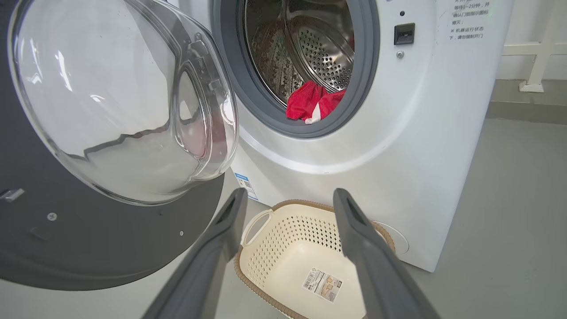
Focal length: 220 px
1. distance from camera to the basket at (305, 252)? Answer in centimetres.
54.3 cm
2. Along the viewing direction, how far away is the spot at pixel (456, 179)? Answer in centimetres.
28.7 cm
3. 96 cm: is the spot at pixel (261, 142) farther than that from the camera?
no
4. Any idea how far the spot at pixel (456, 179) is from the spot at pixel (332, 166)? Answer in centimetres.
19.8 cm
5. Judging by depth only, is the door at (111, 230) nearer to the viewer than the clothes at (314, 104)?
yes
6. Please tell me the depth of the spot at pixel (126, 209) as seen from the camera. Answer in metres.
0.238 m
